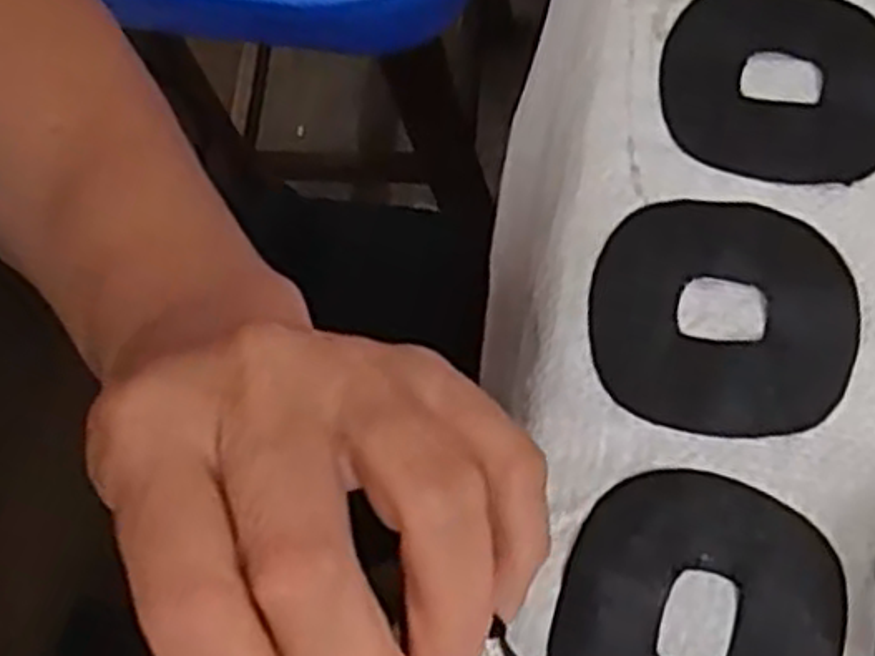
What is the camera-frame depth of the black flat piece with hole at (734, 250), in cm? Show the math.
Edges: (587, 318), (859, 318)
Actual size across the view ≈ 8.5 cm
Size in pixels = 859 − 587 = 272 px
Focal length ≈ 1060 px
Depth = focal length × actual size / size in pixels = 1060 × 8.5 / 272 = 33.1 cm
